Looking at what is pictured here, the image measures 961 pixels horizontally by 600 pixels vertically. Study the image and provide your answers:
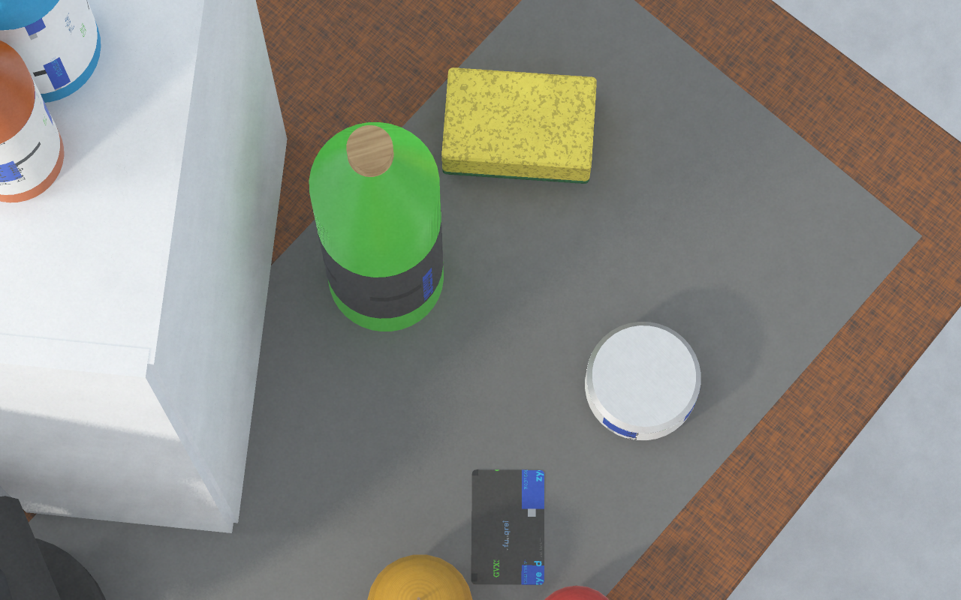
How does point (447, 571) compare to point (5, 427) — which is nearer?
point (5, 427)

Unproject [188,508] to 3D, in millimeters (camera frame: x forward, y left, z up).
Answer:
(1787, 207, -148)

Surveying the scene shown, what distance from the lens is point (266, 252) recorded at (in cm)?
188.4

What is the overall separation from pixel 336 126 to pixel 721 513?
1.378 ft

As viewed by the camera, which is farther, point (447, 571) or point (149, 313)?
point (447, 571)

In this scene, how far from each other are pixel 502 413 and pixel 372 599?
0.183 meters

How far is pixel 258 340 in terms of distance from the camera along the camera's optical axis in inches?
74.51

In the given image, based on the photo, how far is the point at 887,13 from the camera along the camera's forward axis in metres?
2.656

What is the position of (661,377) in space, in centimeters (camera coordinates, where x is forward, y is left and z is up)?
(186.9, -13.4, -5.7)

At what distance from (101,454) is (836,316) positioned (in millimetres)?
600

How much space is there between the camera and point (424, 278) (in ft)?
5.958

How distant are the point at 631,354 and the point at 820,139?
0.781ft

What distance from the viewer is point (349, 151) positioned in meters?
1.623

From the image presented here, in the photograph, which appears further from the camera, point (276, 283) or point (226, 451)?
point (276, 283)

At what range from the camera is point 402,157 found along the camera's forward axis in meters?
1.659

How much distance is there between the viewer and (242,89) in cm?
164.8

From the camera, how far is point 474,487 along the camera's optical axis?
6.174 ft
